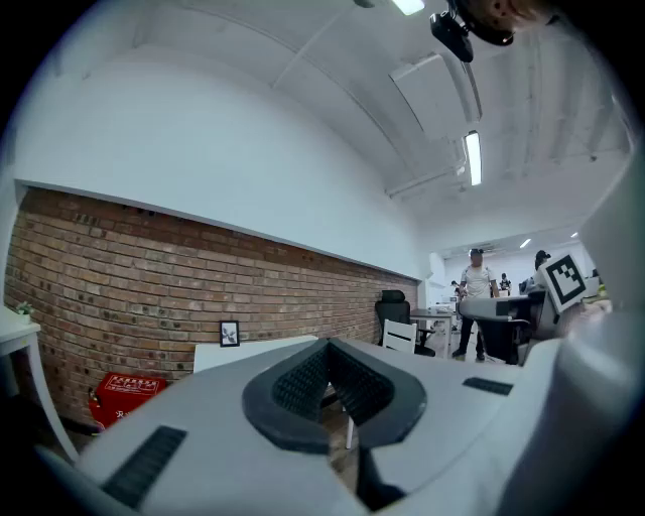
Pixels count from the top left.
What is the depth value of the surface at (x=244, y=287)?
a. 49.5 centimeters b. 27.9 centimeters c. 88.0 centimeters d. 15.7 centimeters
c
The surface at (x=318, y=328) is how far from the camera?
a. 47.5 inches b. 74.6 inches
a
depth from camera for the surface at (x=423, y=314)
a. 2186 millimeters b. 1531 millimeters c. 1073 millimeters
a
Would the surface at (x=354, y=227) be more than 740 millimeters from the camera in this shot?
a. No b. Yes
b
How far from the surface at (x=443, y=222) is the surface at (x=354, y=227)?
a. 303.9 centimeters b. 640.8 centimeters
a
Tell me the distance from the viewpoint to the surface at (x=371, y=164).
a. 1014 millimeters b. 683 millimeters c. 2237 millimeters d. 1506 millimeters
c
